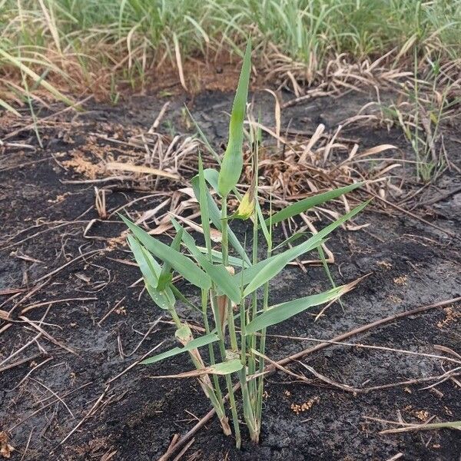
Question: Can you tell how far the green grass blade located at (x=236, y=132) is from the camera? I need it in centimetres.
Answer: The depth is 84.7 centimetres.

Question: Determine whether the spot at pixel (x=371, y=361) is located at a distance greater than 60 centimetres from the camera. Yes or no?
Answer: Yes

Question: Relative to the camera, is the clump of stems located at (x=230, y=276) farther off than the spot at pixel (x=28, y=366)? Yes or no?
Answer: No

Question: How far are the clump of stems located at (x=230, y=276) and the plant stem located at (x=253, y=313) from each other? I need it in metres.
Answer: Looks like 0.132 metres.

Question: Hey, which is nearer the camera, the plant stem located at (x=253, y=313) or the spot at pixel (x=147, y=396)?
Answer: I'd say the plant stem located at (x=253, y=313).

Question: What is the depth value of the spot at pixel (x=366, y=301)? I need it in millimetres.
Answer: Maybe 1341 millimetres.

